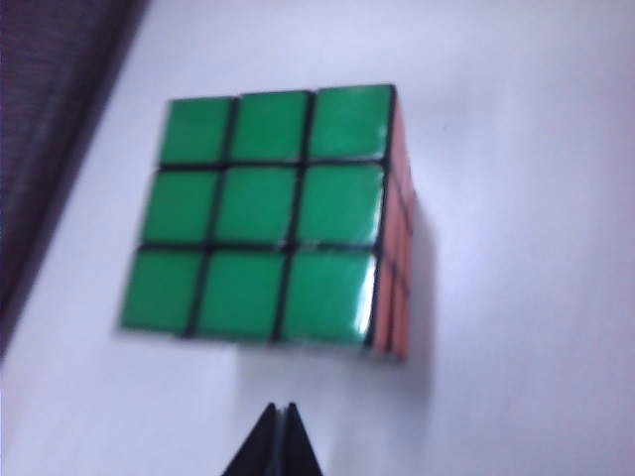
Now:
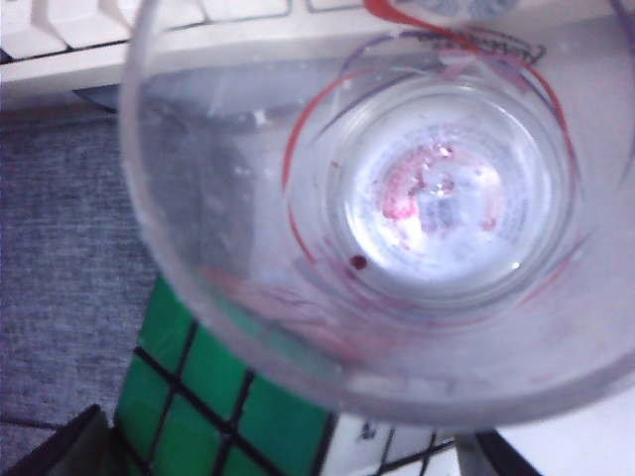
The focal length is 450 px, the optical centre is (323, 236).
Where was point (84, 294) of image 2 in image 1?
out of view
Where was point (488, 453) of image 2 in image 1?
on the gripper
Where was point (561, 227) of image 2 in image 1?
out of view
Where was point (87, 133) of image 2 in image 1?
out of view
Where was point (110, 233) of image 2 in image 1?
out of view
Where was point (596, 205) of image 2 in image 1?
out of view
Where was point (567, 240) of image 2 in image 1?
out of view
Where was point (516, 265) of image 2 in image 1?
out of view
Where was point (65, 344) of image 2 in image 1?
out of view
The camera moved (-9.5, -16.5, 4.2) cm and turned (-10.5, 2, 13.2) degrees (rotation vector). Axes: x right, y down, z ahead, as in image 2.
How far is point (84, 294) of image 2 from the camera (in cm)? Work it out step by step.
Match in image 1: out of view, so can't triangulate
Estimated depth ≈ 14.2 cm
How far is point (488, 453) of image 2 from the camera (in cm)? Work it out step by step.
Match in image 1: it moves with the camera, so can't triangulate
Estimated depth ≈ 8.2 cm
